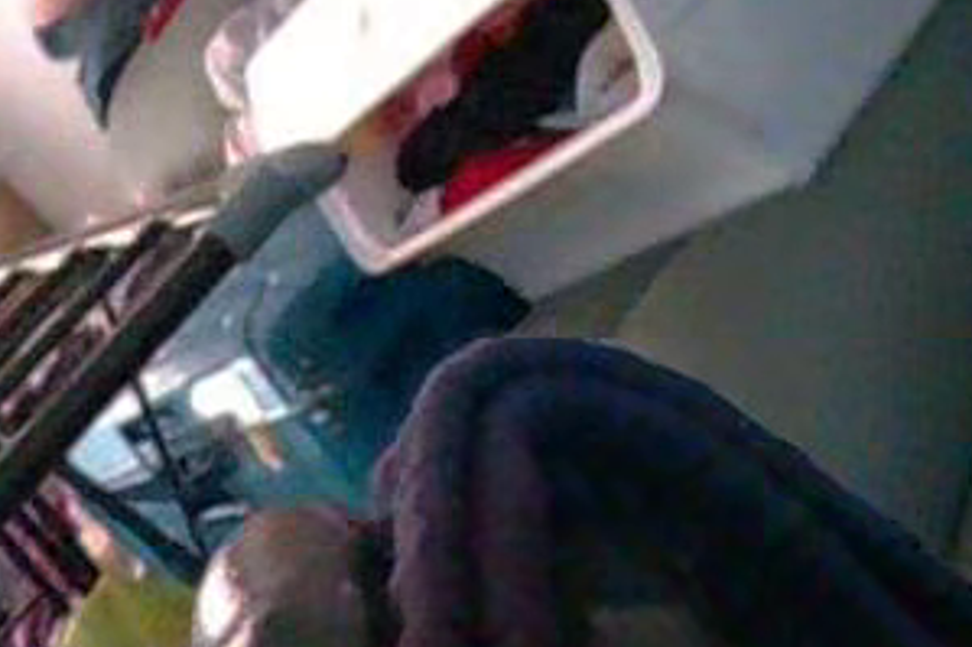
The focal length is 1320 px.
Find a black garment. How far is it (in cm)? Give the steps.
Location: (518, 86)
Edge pixels: (478, 62), (538, 121)
Apparent span = √((538 − 478)² + (121 − 62)²) = 84 px
Real span ≈ 5.8 cm
Distance = focal length × real span ÷ apparent span = 1320 × 5.8 ÷ 84 = 91.1 cm
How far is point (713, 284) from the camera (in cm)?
77.1
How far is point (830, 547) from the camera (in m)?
0.091
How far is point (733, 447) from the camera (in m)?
0.091
